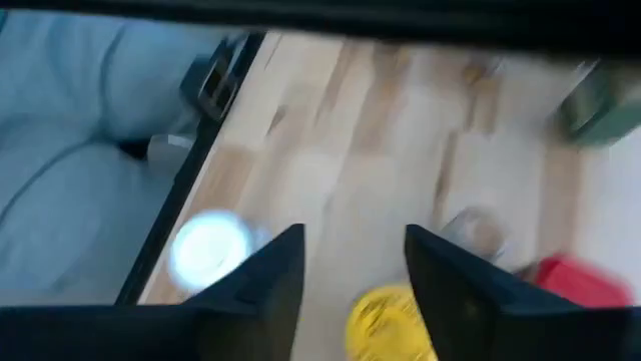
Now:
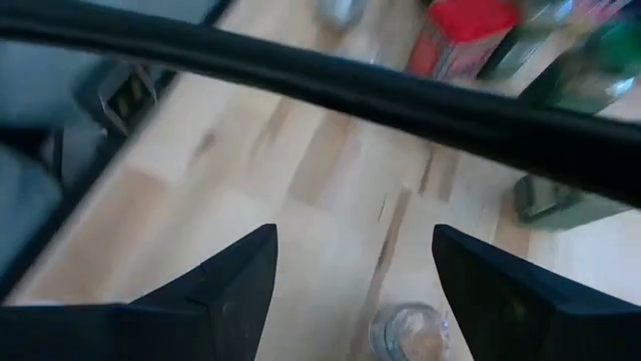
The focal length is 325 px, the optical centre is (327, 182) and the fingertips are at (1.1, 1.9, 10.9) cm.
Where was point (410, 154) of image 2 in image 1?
[453, 101]
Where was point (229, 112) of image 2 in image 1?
[292, 89]
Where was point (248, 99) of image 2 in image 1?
[306, 77]
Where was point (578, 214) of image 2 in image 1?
[618, 115]
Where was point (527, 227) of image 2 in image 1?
[576, 142]
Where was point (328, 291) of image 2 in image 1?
[396, 217]
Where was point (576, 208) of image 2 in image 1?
[615, 110]
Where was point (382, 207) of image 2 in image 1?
[434, 145]
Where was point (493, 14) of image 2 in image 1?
out of view
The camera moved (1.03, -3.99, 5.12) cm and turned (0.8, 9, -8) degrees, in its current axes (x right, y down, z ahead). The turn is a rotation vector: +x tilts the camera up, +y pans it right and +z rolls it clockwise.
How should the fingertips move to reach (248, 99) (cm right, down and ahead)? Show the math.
Match in image 1: (306, 77)
Lens distortion: small
With the camera's turn undone = (306, 77) rotated by (-0.8, -9, 8) degrees = (269, 75)
Parallax in y = 75 - 99 = -24 px
Pixels from centre = 75 - 182 = -107 px
Depth = (focal length × move down - pixels from centre × move ahead) / parallax = (325 × (-3.99) - (-107) × 5.12) / (-24) = (-1296.75 - (-547.84)) / (-24) = -748.91 / (-24) = 31.2 cm
Right of the camera = (x - centre x) × depth / focal length = (248 - 327) × 31.2 / 325 = -7.6 cm
Down from the camera = (y - centre y) × depth / focal length = (99 - 182) × 31.2 / 325 = -8.0 cm
From the fingertips = (right, down, depth) - fingertips = (-7.6, -8.0, 31.2) - (1.1, 1.9, 10.9) = (-8.7, -9.9, 20.3) cm
Between the fingers? no
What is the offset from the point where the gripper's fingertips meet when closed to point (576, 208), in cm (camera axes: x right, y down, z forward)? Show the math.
Match in image 1: (615, 110)
Lens distortion: small
With the camera's turn undone = (615, 110) rotated by (-0.8, -9, 8) degrees = (540, 155)
Parallax in y = 155 - 208 = -53 px
Pixels from centre = 155 - 182 = -27 px
Depth = (focal length × move down - pixels from centre × move ahead) / parallax = (325 × (-3.99) - (-27) × 5.12) / (-53) = (-1296.75 - (-138.24)) / (-53) = -1158.51 / (-53) = 21.9 cm
Right of the camera ≈ 17.0 cm
Down from the camera ≈ 1.8 cm
From the fingertips = (right, down, depth) - fingertips = (17.0, 1.8, 21.9) - (1.1, 1.9, 10.9) = (15.9, -0.1, 11.0) cm
Between the fingers? no
